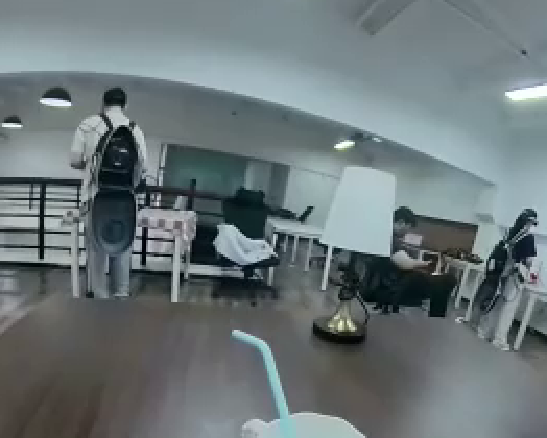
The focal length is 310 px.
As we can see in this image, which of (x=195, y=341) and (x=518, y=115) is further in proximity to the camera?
(x=518, y=115)

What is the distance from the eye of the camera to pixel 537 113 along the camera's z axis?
140.79 inches

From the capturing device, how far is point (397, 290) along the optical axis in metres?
2.388

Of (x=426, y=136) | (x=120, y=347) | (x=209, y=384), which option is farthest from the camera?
(x=426, y=136)

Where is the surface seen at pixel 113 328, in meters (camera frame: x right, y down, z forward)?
(-0.326, 0.192, 0.623)

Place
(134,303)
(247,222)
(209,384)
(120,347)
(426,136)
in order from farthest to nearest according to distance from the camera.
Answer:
(426,136), (247,222), (134,303), (120,347), (209,384)

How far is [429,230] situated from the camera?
17.836 feet

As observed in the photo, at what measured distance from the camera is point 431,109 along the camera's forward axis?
3951 mm

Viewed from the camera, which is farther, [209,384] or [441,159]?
[441,159]

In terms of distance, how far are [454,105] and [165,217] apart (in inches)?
149.60

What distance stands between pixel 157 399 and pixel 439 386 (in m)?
0.471

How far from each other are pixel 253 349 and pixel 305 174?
207.97 inches

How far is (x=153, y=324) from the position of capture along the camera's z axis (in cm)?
66.2

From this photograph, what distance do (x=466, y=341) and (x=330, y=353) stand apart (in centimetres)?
45.5

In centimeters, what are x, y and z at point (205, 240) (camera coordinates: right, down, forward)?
(-85.5, 25.7, 425.4)

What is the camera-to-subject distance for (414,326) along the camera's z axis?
31.64 inches

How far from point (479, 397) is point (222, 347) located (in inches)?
19.60

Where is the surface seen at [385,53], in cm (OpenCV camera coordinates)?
(121.2, -214.1, 383.9)

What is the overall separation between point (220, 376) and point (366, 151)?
17.958 ft

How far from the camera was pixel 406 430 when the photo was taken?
13.15 inches

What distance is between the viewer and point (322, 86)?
3789 mm

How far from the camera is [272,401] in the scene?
1.346ft

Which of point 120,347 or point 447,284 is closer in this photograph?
point 120,347
